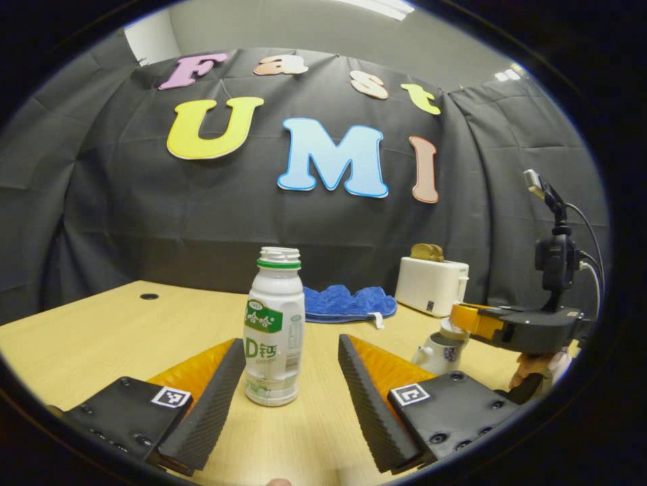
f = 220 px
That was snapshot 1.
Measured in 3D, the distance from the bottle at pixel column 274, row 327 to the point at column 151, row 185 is seventy-five centimetres.
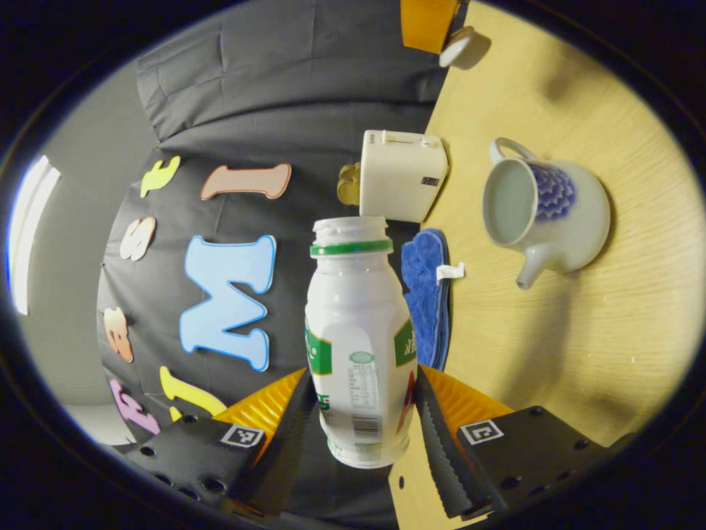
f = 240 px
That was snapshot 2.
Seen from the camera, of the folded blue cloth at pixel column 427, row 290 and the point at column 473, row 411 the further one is the folded blue cloth at pixel column 427, row 290.
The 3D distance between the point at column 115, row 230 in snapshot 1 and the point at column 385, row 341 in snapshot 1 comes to ninety-seven centimetres.
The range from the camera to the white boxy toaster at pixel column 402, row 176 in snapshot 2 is forty centimetres.
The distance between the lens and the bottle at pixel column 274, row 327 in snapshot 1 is eighteen centimetres.
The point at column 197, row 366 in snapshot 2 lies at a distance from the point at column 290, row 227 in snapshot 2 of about fifty-four centimetres.
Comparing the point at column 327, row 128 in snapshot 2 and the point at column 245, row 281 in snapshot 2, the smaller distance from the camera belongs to the point at column 245, row 281 in snapshot 2.
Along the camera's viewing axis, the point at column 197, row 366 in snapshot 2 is fifty-two centimetres out.
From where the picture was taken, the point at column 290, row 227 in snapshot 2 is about sixty centimetres away.
